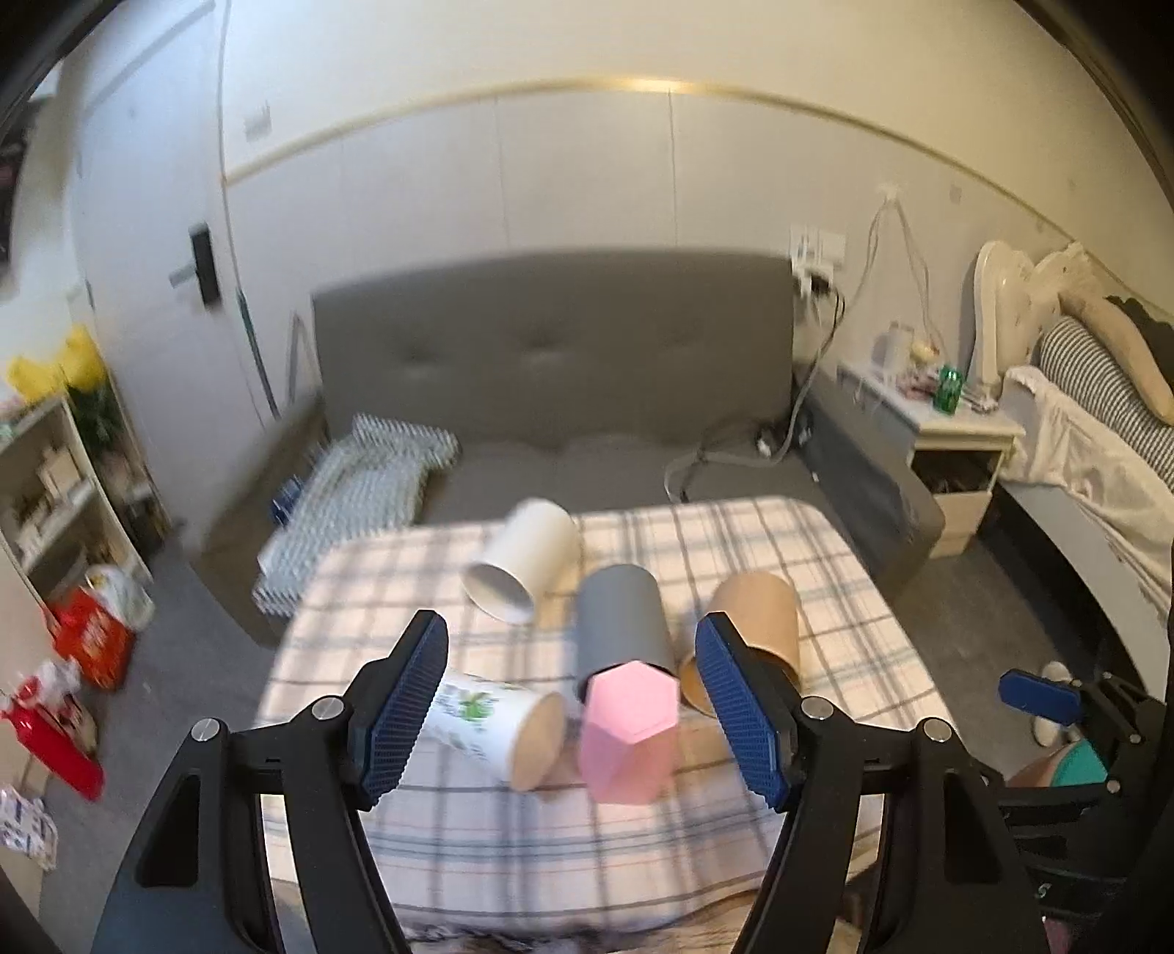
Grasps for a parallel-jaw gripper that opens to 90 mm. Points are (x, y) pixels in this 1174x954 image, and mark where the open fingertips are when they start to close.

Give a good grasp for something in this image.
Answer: [[568, 723], [693, 732]]

